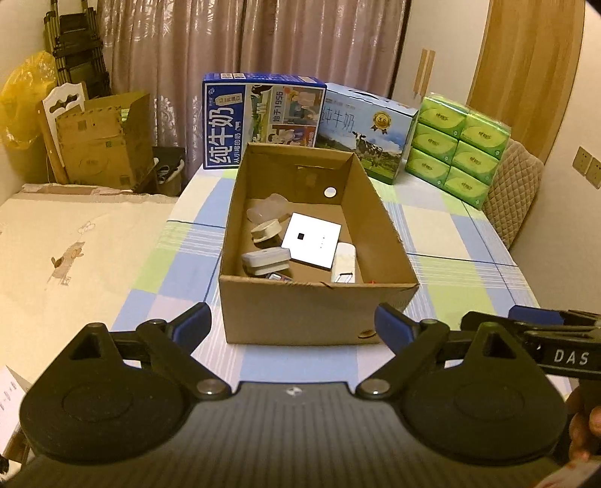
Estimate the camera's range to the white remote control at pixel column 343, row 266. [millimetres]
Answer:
452 mm
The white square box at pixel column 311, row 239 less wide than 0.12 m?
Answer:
yes
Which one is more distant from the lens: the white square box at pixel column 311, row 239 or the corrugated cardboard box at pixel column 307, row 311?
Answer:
the white square box
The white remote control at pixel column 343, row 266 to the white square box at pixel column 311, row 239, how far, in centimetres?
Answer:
7 cm
